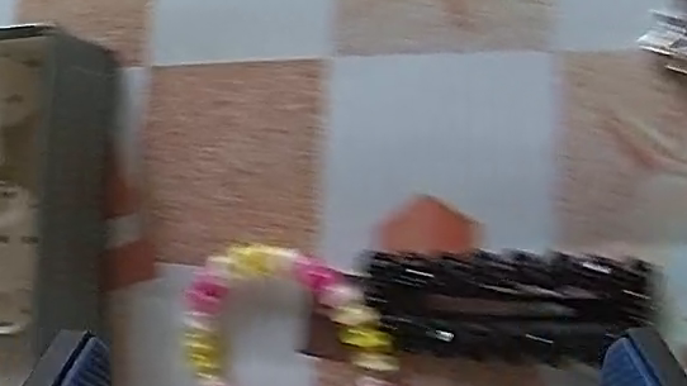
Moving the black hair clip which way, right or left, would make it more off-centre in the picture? right
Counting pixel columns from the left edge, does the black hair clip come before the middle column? no
